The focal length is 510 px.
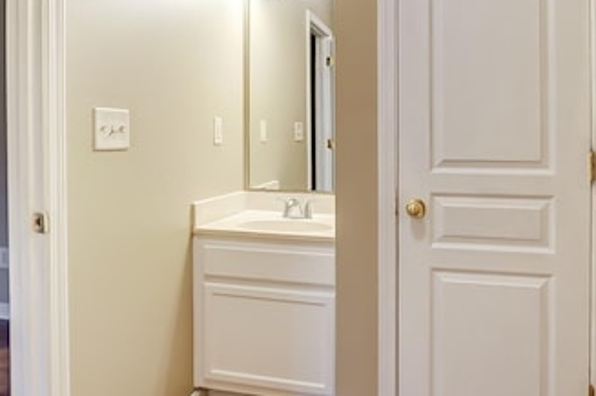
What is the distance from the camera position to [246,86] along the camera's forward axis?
2684 mm

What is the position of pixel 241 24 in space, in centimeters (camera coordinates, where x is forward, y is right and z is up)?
(260, -30, 92)

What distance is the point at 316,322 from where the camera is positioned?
6.87 ft

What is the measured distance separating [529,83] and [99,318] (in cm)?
156

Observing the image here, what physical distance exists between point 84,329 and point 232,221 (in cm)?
93

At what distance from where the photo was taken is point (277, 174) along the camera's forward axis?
2656 millimetres

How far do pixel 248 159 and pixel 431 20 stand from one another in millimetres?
1355

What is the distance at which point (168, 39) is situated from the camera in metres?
1.93

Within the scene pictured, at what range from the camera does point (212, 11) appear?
7.49 feet

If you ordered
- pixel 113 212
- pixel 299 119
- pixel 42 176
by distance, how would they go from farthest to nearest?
1. pixel 299 119
2. pixel 113 212
3. pixel 42 176

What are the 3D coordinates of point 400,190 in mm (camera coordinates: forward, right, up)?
(1747, 357, 32)

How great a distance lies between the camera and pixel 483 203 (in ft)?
5.48

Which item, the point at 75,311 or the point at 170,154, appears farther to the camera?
the point at 170,154

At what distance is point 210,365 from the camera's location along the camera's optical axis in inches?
89.8

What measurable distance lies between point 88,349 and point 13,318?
0.82 feet

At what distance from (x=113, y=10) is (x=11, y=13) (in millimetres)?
316

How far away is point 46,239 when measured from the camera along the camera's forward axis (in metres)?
1.44

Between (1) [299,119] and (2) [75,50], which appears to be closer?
(2) [75,50]

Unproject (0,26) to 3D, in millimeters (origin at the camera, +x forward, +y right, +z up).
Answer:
(3287, -1918, 1124)

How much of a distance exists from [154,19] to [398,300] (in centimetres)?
134

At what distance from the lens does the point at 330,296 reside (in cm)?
205

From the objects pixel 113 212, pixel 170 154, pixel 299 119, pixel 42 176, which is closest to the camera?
pixel 42 176

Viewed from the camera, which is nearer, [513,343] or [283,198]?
[513,343]
